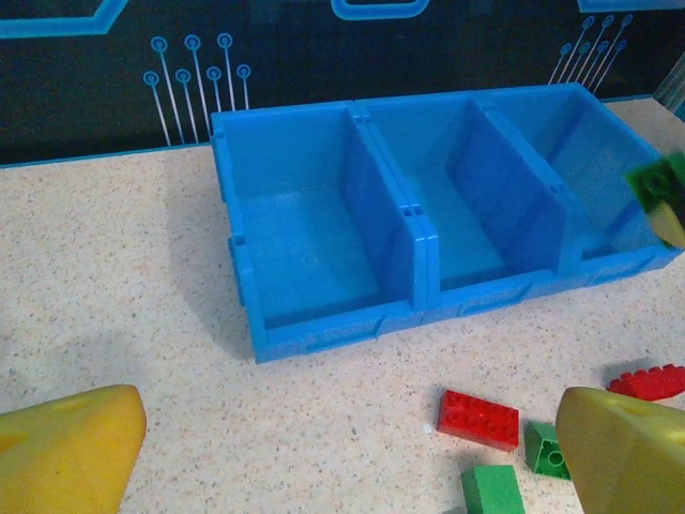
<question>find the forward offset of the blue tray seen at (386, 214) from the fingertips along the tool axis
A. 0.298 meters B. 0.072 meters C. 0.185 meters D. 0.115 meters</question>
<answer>A</answer>
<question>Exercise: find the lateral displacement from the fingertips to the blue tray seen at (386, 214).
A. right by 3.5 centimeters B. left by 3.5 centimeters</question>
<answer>A</answer>
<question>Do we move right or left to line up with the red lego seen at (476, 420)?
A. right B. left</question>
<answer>A</answer>
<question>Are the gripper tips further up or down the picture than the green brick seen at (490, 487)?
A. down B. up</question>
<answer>B</answer>
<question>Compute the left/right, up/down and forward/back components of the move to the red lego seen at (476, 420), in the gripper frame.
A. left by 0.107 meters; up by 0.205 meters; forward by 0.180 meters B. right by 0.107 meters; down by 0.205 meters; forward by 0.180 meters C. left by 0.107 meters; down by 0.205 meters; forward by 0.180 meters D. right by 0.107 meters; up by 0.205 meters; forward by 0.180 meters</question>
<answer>B</answer>
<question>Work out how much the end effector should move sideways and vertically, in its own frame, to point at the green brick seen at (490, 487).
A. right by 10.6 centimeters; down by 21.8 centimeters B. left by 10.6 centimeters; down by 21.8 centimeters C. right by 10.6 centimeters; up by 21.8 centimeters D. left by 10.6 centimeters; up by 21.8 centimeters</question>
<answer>A</answer>
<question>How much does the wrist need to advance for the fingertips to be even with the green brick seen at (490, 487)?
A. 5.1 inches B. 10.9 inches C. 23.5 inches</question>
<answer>A</answer>
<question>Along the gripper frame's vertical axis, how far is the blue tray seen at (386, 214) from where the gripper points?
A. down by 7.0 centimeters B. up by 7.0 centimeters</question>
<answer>A</answer>
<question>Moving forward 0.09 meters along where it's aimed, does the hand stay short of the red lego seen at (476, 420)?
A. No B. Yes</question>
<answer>B</answer>
